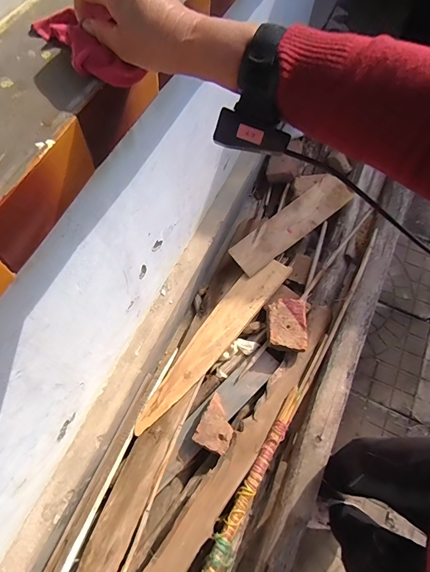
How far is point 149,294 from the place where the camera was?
95.6 cm

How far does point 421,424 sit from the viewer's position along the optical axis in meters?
1.261

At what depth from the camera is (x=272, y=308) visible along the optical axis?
1.075 metres

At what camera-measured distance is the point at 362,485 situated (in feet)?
1.557

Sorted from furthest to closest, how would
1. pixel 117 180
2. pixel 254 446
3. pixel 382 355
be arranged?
pixel 382 355 → pixel 254 446 → pixel 117 180

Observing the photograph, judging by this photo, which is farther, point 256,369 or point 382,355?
point 382,355

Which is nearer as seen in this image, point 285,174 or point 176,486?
point 176,486

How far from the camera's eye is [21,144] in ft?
1.033

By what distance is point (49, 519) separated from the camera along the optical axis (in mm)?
787

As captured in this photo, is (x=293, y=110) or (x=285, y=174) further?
(x=285, y=174)

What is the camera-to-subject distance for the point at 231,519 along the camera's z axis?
0.887 meters

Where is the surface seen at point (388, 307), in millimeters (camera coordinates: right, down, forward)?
(706, 89, 1431)

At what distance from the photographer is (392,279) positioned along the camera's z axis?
1488mm

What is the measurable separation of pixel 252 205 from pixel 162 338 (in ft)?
2.362

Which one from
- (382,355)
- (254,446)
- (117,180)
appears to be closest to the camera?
(117,180)

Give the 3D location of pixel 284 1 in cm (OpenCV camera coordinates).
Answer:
(24.7, -101.7, 126.5)

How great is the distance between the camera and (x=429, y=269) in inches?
59.94

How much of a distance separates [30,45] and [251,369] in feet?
2.988

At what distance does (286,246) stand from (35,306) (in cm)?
89.7

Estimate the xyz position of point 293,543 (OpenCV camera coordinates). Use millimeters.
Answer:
(188, 624, 835)

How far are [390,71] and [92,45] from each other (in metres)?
0.267

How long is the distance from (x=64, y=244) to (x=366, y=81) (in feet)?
1.354

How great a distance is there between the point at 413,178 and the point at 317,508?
3.665 ft
